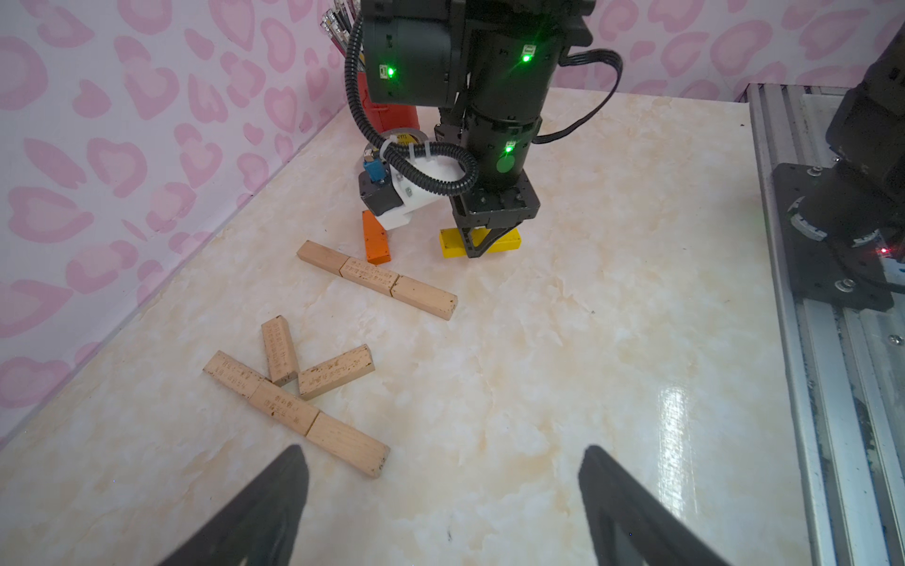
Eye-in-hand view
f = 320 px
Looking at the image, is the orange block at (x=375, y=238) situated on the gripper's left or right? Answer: Left
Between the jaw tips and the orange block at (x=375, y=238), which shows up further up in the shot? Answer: The orange block at (x=375, y=238)
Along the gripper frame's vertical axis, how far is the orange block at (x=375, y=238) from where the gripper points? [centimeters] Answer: 5.4 centimetres down
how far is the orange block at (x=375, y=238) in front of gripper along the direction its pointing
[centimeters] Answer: 33.5 centimetres
